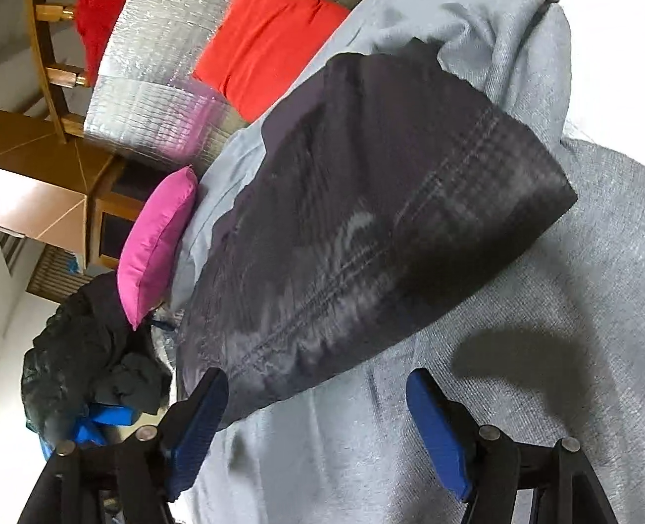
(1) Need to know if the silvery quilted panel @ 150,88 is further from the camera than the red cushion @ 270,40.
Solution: yes
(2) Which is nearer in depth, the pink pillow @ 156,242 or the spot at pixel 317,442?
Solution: the spot at pixel 317,442
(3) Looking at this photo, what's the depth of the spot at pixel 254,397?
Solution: 214 mm
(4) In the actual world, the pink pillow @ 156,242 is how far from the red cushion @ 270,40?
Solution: 563 mm
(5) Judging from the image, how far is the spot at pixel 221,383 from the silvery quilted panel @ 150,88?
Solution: 1055 mm
